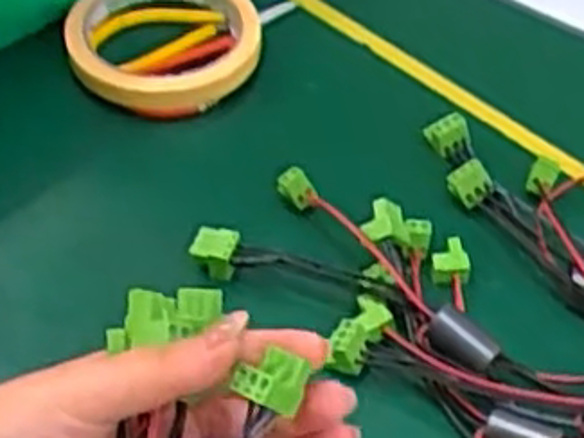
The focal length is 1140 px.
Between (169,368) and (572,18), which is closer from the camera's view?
(169,368)

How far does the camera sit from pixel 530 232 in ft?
1.651

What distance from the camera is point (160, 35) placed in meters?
0.627

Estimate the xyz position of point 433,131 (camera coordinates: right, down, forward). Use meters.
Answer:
(0.069, -0.042, 0.550)

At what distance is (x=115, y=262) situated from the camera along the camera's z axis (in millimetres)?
509

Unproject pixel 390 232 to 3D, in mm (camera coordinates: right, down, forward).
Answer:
(43, 6, 491)

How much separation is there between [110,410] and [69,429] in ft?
0.042

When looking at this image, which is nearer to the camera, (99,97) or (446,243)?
(446,243)

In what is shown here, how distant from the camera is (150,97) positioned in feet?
1.837

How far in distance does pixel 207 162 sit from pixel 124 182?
1.57 inches

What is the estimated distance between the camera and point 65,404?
0.331m

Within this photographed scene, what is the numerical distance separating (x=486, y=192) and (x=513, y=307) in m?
0.056

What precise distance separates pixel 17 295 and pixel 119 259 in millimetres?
47

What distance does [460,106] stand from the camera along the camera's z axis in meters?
0.570

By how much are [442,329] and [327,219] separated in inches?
3.55

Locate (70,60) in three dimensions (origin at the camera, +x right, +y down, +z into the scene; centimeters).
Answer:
(-10.9, -7.8, 56.8)

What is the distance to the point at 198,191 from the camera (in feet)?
1.755

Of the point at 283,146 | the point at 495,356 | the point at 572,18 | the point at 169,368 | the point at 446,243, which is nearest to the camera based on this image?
the point at 169,368

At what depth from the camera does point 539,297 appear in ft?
1.607

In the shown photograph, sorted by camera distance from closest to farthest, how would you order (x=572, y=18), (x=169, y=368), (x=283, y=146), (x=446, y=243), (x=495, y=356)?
1. (x=169, y=368)
2. (x=495, y=356)
3. (x=446, y=243)
4. (x=283, y=146)
5. (x=572, y=18)

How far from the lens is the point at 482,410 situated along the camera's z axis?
1.424 ft

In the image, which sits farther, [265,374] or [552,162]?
[552,162]

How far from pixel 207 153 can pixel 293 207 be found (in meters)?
0.058
